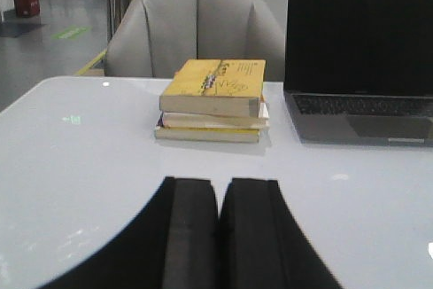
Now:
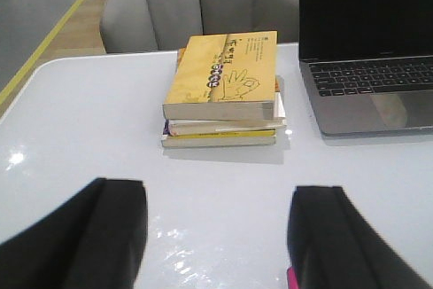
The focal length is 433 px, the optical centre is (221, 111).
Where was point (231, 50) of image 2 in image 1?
[224, 68]
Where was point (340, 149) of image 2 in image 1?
[317, 150]
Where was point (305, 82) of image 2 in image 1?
[288, 105]
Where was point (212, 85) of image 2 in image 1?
[205, 87]
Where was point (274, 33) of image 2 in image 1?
[263, 61]
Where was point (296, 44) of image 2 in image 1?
[281, 83]
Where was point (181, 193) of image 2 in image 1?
[169, 168]
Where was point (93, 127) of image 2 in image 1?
[90, 121]
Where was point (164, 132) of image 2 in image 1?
[157, 124]
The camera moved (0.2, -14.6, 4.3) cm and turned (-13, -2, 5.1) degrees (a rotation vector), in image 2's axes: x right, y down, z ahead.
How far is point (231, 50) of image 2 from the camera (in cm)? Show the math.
In image 1: (224, 68)
Lens distortion: small
Corrected for the turn = (224, 68) rotated by (13, 2, -5.1) degrees = (231, -36)
Disparity in y = -36 − 50 = -86 px
Pixels from centre = -36 − 111 = -147 px
Depth = (focal length × move down − pixels from centre × move ahead) ÷ disparity = (433 × (-14.6) − (-147) × 4.3) ÷ (-86) = (-6321.8 − (-632.1)) ÷ (-86) = -5689.7 ÷ (-86) = 66.2 cm
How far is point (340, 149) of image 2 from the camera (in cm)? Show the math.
In image 1: (317, 150)
Lens distortion: small
Corrected for the turn = (317, 150) rotated by (13, 2, -5.1) degrees = (333, 42)
Disparity in y = 42 − 149 = -107 px
Pixels from centre = 42 − 111 = -69 px
Depth = (focal length × move down − pixels from centre × move ahead) ÷ disparity = (433 × (-14.6) − (-69) × 4.3) ÷ (-107) = (-6321.8 − (-296.7)) ÷ (-107) = -6025.1 ÷ (-107) = 56.3 cm
